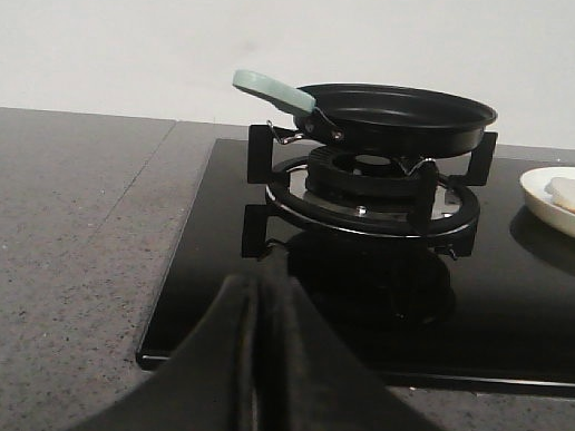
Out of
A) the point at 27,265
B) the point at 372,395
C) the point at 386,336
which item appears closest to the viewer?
the point at 372,395

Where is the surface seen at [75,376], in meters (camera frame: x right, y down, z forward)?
(-0.094, 0.071, 0.244)

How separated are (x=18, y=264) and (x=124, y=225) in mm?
84

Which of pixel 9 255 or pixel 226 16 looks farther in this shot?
pixel 226 16

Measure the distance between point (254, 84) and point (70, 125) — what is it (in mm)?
405

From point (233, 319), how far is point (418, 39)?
26.11 inches

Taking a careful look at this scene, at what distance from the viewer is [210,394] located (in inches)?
2.84

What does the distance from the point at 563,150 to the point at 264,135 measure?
1.622 ft

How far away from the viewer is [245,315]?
10.3 cm

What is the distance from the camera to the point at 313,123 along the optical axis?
0.40 metres

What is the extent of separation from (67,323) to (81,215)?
0.15 metres

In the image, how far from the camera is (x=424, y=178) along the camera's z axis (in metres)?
0.40

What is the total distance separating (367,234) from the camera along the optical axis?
397mm

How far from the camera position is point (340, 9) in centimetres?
67.5

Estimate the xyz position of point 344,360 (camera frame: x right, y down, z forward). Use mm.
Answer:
(9, 22, 87)

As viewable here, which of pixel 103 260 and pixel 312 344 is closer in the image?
pixel 312 344

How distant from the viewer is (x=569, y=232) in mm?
422

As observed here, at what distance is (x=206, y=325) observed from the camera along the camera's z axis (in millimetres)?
97

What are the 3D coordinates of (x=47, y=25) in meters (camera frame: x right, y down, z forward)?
(-0.300, -0.238, 0.667)

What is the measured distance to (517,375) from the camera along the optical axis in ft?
0.88

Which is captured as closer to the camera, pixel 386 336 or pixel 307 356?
pixel 307 356

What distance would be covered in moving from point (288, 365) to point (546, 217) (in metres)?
0.41

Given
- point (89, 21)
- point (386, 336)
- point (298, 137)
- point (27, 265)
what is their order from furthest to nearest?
point (89, 21) → point (298, 137) → point (27, 265) → point (386, 336)
